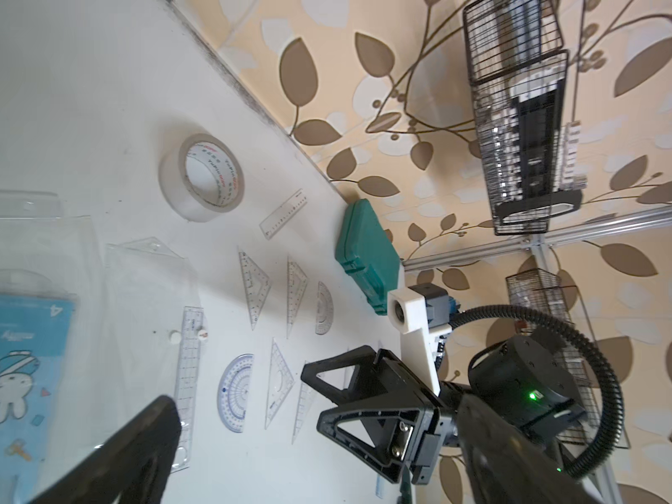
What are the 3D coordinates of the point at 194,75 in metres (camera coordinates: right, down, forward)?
(-0.214, -0.248, 0.407)

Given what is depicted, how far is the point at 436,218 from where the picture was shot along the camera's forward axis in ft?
2.852

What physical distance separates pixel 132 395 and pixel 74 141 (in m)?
0.246

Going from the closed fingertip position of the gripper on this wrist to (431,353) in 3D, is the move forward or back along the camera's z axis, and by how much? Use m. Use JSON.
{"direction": "forward", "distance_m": 0.174}

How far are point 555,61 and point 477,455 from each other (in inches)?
15.57

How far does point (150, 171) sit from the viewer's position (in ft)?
1.066

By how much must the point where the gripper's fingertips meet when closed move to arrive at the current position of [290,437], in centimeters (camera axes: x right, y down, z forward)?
(-6.5, 21.7, 33.3)

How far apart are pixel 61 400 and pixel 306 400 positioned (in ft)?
1.097

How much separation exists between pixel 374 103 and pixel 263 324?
439mm

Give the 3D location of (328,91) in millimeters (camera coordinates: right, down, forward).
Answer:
(-16, -286, 534)

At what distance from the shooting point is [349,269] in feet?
2.185

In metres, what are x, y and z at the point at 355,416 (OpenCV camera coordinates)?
(0.016, 0.125, 0.231)

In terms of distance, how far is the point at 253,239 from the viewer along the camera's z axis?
17.48 inches

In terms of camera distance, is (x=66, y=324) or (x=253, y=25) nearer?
(x=66, y=324)

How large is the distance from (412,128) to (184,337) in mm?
555

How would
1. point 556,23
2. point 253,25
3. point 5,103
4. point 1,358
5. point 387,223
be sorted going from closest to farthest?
point 1,358, point 5,103, point 556,23, point 253,25, point 387,223

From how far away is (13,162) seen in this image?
0.225 m

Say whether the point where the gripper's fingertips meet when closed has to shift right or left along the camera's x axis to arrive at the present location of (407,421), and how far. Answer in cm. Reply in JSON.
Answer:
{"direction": "right", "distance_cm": 6.3}

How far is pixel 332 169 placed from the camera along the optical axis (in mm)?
703

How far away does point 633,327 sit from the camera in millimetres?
740

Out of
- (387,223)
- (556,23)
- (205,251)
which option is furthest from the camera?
(387,223)

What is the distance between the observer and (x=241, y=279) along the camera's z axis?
0.410 meters

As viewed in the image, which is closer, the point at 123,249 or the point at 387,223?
the point at 123,249

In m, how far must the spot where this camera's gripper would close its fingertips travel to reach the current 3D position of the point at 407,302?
0.177

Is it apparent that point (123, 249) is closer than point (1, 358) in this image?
No

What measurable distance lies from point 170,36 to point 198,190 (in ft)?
0.709

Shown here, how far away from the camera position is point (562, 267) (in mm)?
868
